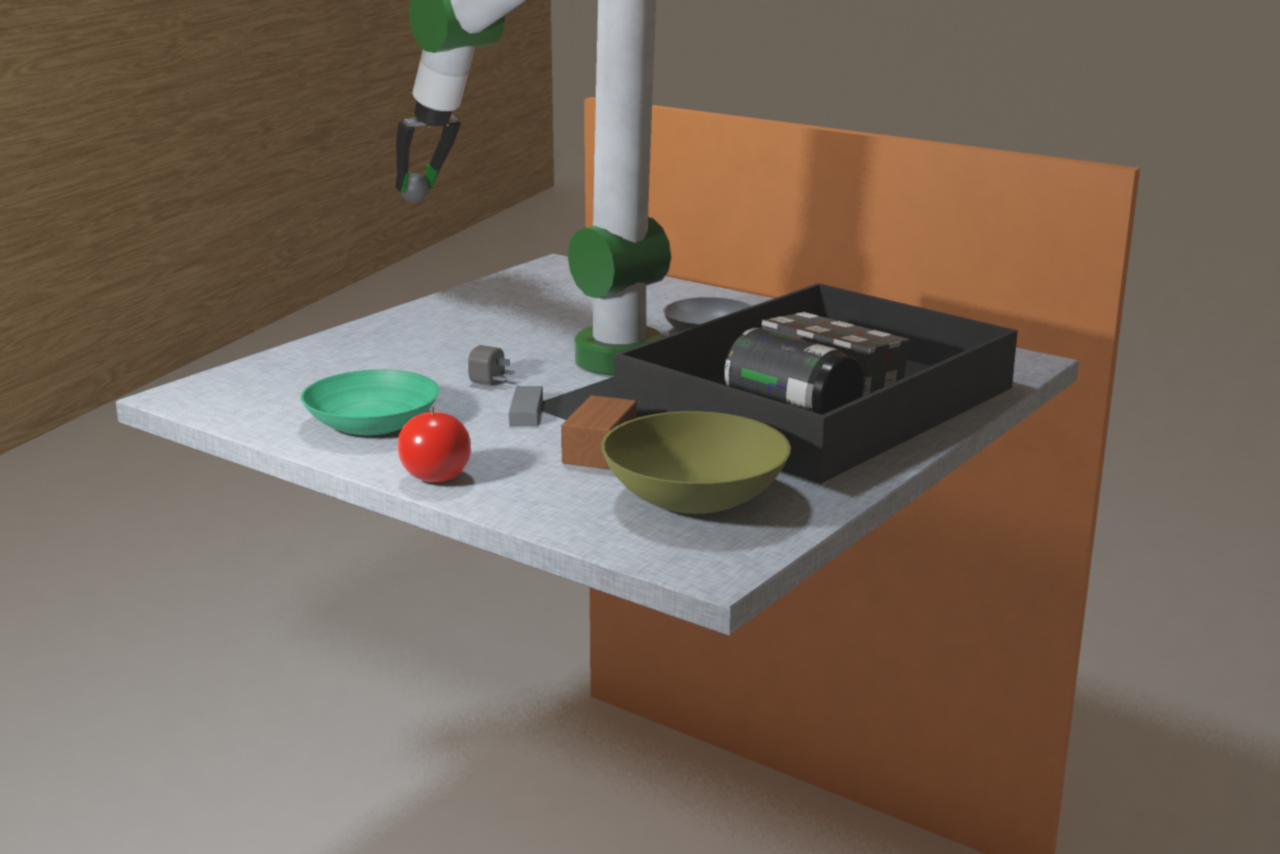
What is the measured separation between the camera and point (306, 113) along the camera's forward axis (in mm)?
5011

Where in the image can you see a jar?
(793, 371)

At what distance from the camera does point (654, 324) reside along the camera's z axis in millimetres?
2132

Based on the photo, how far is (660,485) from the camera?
149.4cm

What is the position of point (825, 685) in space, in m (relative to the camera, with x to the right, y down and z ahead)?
(0.307, 0.428, 2.540)

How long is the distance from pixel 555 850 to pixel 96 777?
0.823m

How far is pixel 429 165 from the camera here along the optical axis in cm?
223.9

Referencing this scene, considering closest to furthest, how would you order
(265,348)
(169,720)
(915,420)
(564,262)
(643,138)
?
(915,420), (643,138), (564,262), (169,720), (265,348)

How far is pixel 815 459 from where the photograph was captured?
5.310ft

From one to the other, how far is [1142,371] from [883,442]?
10.315 ft

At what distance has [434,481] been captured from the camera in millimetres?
1610

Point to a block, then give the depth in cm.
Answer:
[593, 429], 164.5 cm

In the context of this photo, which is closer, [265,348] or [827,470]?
[827,470]

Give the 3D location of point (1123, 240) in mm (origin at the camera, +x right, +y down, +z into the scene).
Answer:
(636, -245, 2017)

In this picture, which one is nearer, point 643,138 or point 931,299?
point 643,138

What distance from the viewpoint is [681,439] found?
165.6cm

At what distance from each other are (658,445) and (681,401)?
99 millimetres

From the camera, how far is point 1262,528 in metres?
3.574

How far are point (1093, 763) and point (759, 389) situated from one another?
1.290 metres
